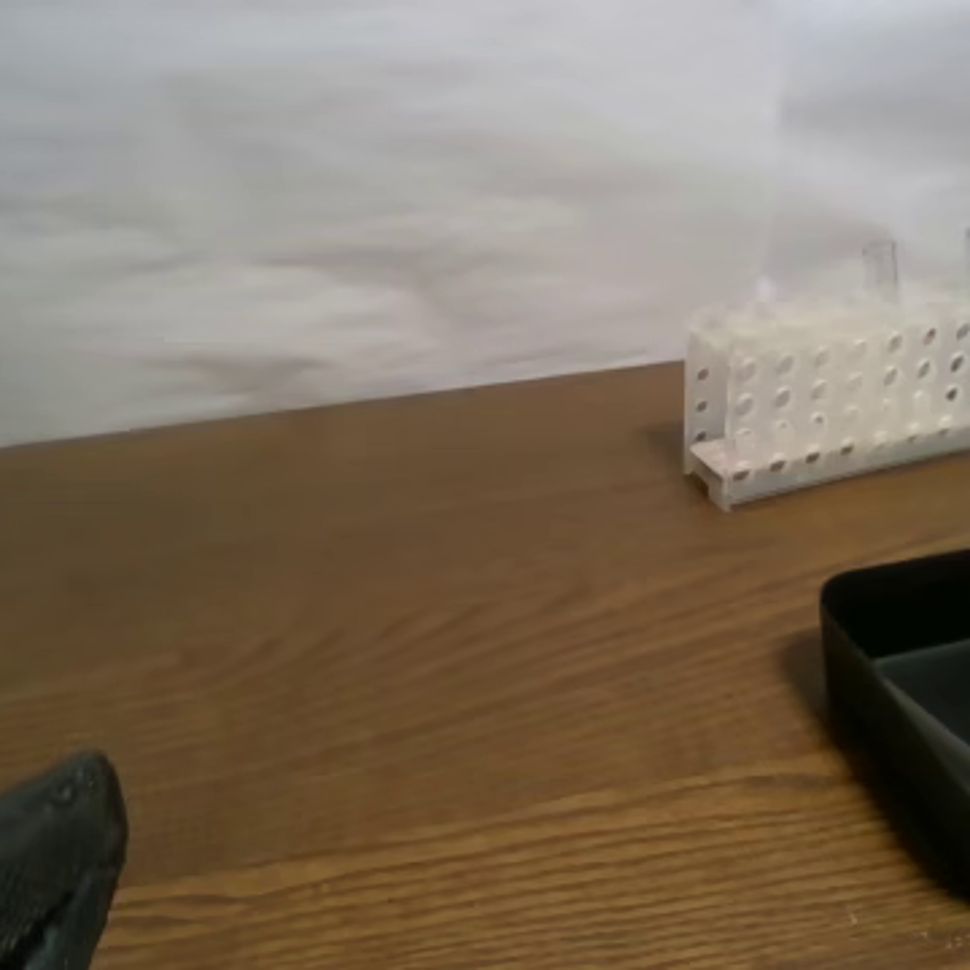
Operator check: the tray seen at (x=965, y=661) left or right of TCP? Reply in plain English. To grasp the tray seen at (x=965, y=661), the jaws have to slide right.
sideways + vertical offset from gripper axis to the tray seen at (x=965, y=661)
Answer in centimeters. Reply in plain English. The in-plane displacement from the gripper axis to the tray seen at (x=965, y=661) amounts to 16.2 cm right and 15.2 cm down.
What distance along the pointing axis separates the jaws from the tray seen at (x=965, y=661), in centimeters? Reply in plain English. Along the gripper's pointing direction, the tray seen at (x=965, y=661) lies ahead of the fingertips by 23.1 cm.
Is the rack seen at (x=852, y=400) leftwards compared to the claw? no
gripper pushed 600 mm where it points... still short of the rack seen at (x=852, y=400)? no
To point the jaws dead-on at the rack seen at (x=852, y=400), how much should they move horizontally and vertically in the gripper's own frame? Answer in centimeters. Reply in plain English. The alignment correction needed for the rack seen at (x=852, y=400) in the end effector's frame is 14.6 cm right and 9.8 cm down.
